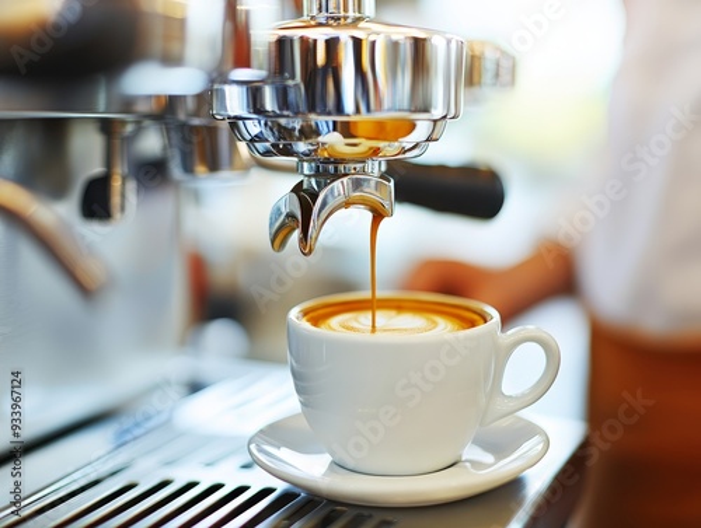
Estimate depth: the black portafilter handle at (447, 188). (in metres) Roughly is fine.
0.65 m
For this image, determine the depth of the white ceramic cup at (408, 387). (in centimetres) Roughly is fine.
60 cm
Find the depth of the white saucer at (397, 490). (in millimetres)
592 mm
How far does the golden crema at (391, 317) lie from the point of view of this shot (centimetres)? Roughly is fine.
65 cm
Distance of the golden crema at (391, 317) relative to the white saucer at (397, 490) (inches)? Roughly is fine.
4 in
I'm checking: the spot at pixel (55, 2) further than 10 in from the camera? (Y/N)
Y
